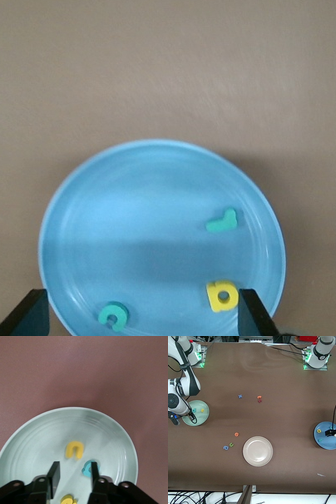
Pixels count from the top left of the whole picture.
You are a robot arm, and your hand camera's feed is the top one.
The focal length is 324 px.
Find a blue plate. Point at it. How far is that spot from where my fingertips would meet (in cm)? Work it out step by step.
Where the fingertips would meet: at (144, 295), depth ≈ 16.4 cm
Blue plate: at (146, 195), depth ≈ 26.8 cm
Ahead = object depth - fingertip depth = 26.8 - 16.4 = 10.4 cm
Right of the fingertips ≈ -0.5 cm
Down from the fingertips ≈ -4.4 cm
Total distance = sqrt(ahead^2 + right^2 + down^2) = sqrt(10.4^2 + (-0.5)^2 + (-4.4)^2) = 11.3 cm
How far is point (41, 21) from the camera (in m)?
0.260
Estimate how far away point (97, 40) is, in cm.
25.8
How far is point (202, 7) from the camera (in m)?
0.246
